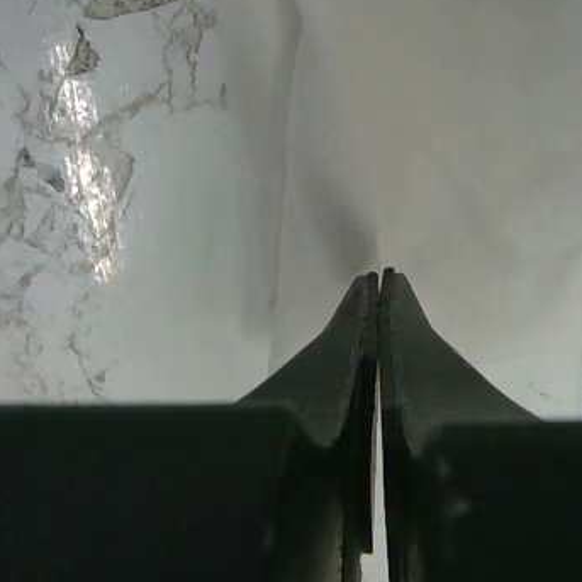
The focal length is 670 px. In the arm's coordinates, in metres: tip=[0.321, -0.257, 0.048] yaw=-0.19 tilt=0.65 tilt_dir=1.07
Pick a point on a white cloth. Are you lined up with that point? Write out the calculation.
White cloth: pixel (559, 119)
Where the gripper would land if lowered straight down: (350, 242)
Gap right in the picture ≈ 0.058 m
Gap up in the picture ≈ 0.033 m
Picture right, in the arm's axes = (cos(yaw), sin(yaw)) = (cos(-0.19), sin(-0.19)) = (0.982, -0.189)
Picture up, in the arm's axes = (-sin(yaw), cos(yaw)) = (0.189, 0.982)
Move = gap right × picture right + gap up × picture up = 0.058 × (0.982, -0.189) + 0.033 × (0.189, 0.982) = (0.063, 0.021) m
New position = tip + move = (0.321, -0.257) + (0.063, 0.021) = (0.384, -0.236) m
Distance to move = √(0.063² + 0.021²) = 0.066 m
Lined up (within 0.02 m)? 0.066 ≥ 0.02, so no
